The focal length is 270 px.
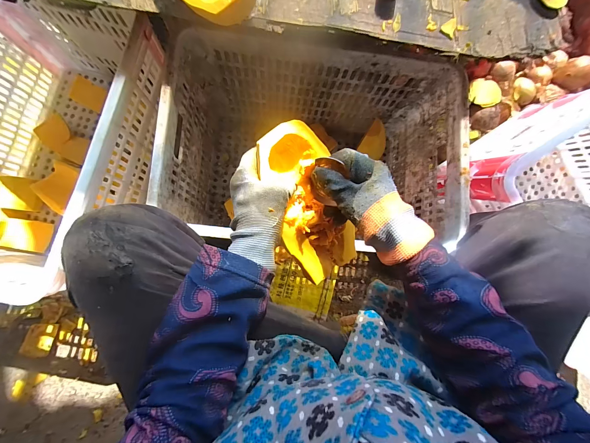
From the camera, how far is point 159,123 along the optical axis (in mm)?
422

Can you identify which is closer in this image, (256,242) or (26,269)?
(256,242)

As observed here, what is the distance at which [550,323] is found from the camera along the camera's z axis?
28.7 cm

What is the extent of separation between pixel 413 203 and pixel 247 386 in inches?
19.76

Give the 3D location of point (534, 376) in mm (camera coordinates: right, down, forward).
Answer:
(198, 128, 220)

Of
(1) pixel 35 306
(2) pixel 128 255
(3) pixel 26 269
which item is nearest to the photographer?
(2) pixel 128 255

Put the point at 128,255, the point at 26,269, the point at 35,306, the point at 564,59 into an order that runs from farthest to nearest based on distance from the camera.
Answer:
the point at 564,59 → the point at 35,306 → the point at 26,269 → the point at 128,255

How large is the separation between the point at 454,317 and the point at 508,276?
0.097 m

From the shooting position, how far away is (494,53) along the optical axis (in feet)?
1.328

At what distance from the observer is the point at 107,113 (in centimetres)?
41.1

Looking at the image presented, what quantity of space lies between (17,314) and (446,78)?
1047 millimetres

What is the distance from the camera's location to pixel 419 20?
0.396 m

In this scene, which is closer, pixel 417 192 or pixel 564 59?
pixel 417 192

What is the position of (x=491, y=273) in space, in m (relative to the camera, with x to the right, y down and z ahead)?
(0.224, 0.060, 0.303)

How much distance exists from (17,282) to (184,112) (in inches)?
15.30

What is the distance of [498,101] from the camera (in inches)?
28.37

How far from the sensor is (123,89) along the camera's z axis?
16.68 inches

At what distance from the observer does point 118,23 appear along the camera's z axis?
19.08 inches

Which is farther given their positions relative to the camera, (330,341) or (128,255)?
(330,341)

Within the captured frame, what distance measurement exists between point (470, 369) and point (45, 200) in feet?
2.740

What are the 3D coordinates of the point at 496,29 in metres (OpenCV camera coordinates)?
(0.310, -0.295, 0.410)

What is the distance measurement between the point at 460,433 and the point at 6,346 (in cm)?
87.8

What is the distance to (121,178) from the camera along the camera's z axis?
501mm
